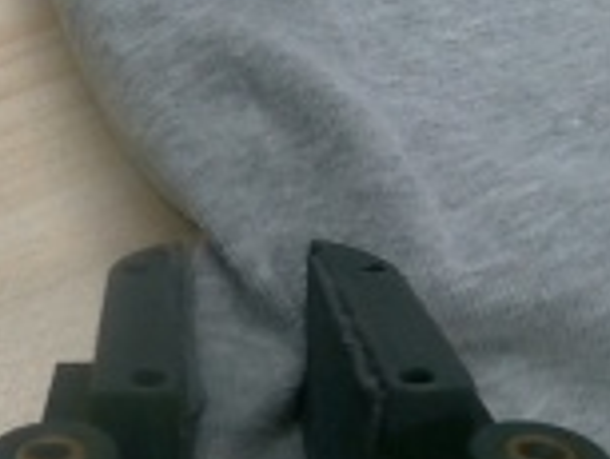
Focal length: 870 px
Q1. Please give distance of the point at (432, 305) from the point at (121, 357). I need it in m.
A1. I get 0.041 metres.

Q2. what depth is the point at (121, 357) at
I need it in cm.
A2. The camera is 7.6 centimetres from the point at (121, 357).

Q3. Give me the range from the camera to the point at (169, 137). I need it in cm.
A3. Close to 10.3 centimetres.

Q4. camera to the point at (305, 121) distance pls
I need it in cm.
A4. Approximately 10.7 centimetres.

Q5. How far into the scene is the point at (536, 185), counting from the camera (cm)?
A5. That's 11.9 centimetres.

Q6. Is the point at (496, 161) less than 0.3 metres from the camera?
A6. yes

